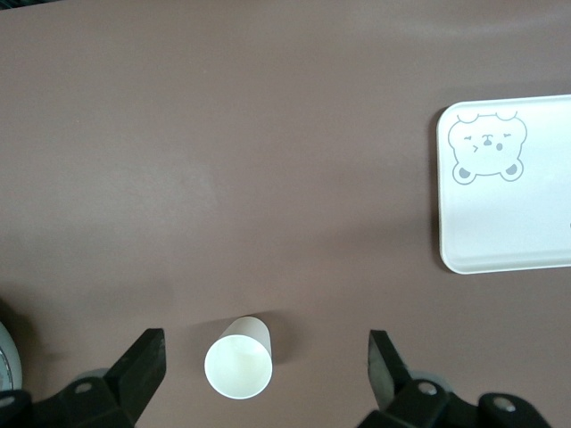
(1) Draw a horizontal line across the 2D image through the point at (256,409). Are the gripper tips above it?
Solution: yes
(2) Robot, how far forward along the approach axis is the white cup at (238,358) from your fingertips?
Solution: about 11.2in
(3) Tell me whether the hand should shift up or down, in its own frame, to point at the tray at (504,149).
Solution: up
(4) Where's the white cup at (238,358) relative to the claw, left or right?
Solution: left
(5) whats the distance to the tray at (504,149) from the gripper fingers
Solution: about 17.0in
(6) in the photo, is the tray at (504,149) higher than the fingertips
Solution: yes
